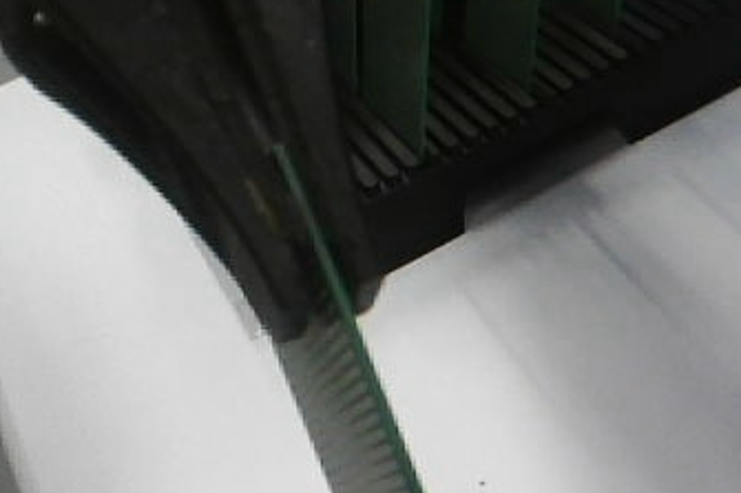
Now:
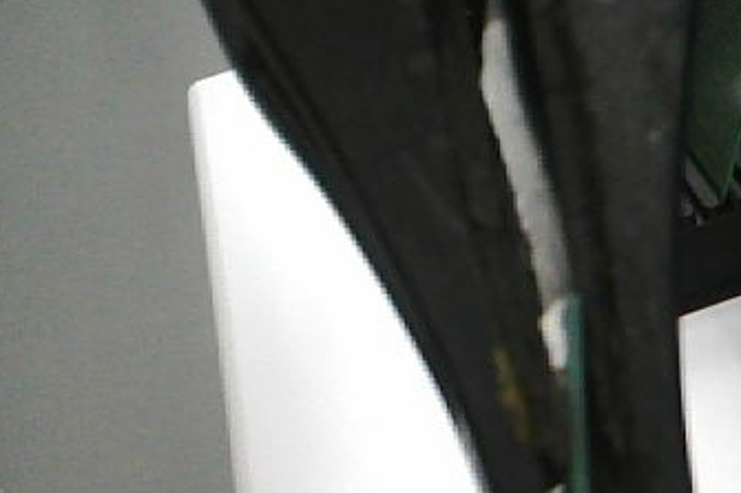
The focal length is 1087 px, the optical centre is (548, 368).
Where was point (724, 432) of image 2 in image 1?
[455, 350]
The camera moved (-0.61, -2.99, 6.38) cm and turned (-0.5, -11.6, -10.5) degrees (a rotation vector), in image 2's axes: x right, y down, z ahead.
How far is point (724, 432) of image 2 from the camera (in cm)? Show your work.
Match in image 1: (455, 350)
Lens distortion: small
Without the rotation = (455, 350) rotated by (0.5, 11.6, 10.5) degrees = (680, 344)
Shift in y = 344 − 432 = -88 px
Pixels from centre = 344 − 368 = -24 px
Depth = (focal length × move down − pixels from centre × move ahead) / shift = (1087 × (-2.99) − (-24) × 6.38) / (-88) = (-3250.13 − (-153.12)) / (-88) = -3097.01 / (-88) = 35.2 cm
